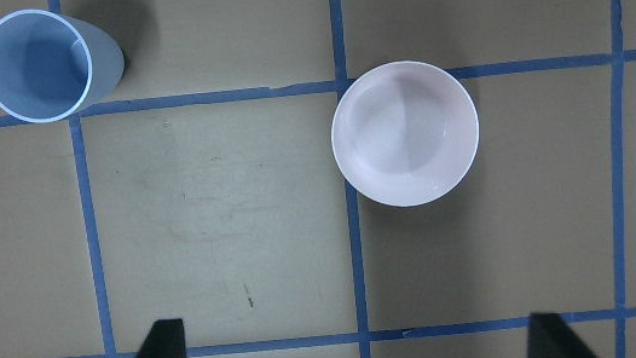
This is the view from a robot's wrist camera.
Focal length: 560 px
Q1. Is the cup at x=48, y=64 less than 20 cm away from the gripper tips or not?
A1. no

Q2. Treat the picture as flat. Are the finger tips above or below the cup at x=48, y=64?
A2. below

